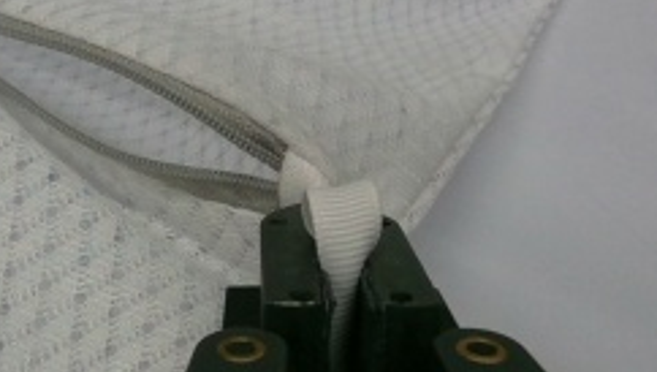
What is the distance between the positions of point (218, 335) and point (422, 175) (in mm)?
100

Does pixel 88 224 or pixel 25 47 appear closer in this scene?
pixel 88 224

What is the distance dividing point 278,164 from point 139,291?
52 millimetres

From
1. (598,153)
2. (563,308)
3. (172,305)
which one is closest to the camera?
(172,305)

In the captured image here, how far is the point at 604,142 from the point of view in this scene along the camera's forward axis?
0.606 ft

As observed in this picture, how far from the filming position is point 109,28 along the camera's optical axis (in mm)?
169

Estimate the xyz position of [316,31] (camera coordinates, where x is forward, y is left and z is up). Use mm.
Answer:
(192, 4, 49)

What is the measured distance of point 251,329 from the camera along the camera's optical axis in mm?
72

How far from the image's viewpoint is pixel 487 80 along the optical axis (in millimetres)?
189

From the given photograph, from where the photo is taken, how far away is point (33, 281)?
0.104m

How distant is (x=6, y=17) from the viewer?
0.165 metres

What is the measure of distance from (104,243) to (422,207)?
80mm

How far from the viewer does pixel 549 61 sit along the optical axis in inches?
7.95

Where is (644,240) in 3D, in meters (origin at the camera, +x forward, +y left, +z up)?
(0.166, -0.084, -0.015)

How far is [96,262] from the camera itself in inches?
4.28

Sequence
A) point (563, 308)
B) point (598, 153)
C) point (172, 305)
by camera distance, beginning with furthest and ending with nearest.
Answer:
1. point (598, 153)
2. point (563, 308)
3. point (172, 305)

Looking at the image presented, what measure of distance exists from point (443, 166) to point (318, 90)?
0.135 feet

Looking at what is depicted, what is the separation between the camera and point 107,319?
0.329 ft

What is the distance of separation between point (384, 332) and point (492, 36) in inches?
5.99

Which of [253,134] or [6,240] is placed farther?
[253,134]

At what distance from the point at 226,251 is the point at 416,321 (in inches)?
2.34

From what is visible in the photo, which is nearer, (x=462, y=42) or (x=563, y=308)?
(x=563, y=308)

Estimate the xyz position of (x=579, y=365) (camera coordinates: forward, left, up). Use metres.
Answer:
(0.140, -0.058, -0.042)
